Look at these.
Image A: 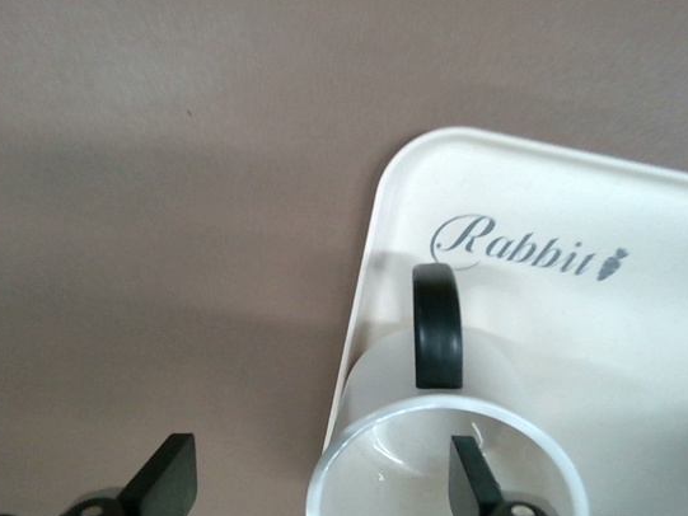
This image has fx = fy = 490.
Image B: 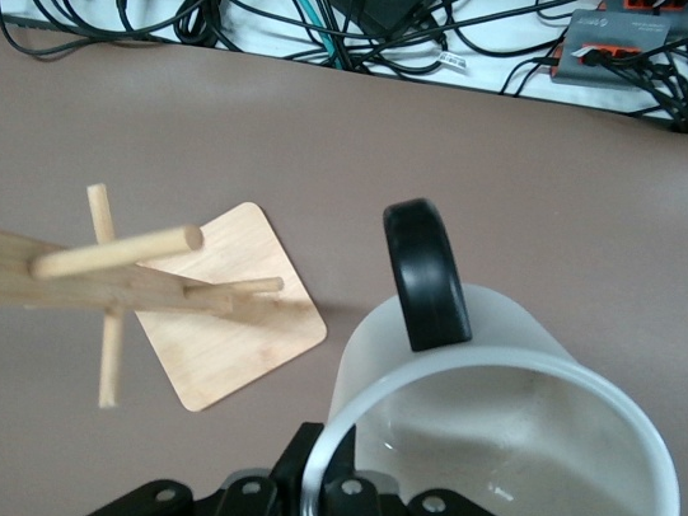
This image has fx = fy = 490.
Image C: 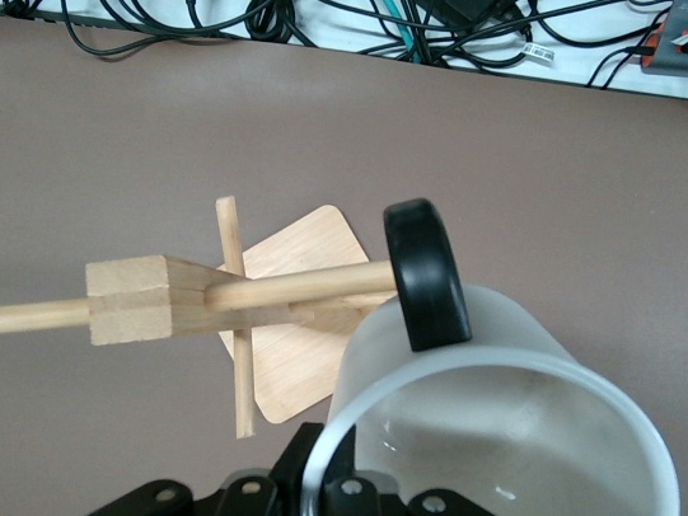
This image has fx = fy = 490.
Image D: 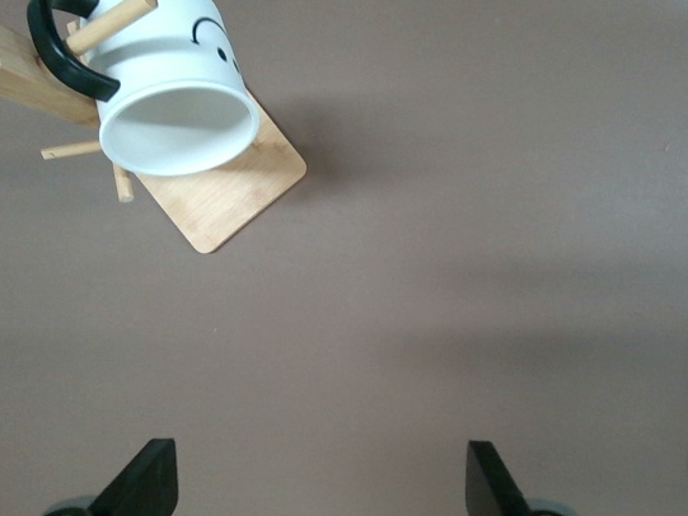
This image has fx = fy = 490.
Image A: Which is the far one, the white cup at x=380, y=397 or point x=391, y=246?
point x=391, y=246
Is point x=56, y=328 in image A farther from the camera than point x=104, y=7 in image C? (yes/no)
no
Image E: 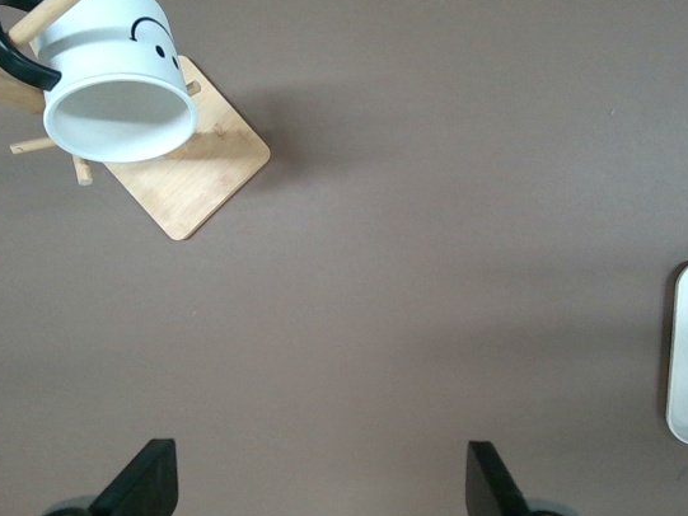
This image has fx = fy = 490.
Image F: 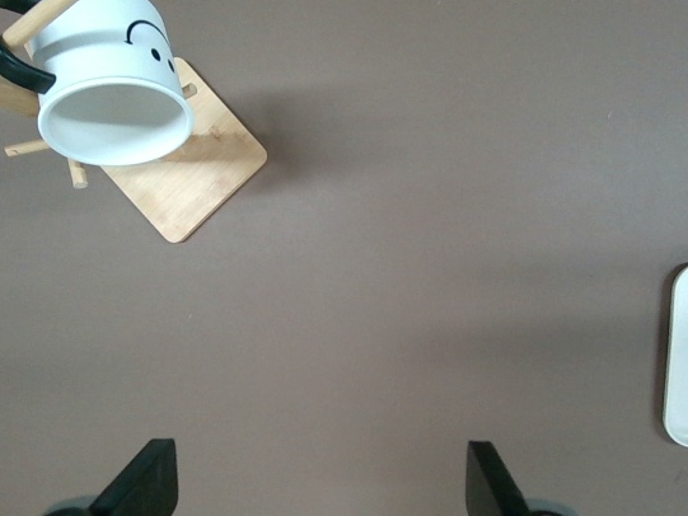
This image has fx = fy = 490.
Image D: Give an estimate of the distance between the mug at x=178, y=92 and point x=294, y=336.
~13.3 in
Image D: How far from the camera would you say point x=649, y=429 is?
~21.6 in
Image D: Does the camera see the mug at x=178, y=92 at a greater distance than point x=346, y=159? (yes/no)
no
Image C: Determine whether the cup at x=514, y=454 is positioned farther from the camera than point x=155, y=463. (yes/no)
no
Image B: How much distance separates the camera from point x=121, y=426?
~19.2 in
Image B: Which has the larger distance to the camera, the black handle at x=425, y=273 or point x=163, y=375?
point x=163, y=375
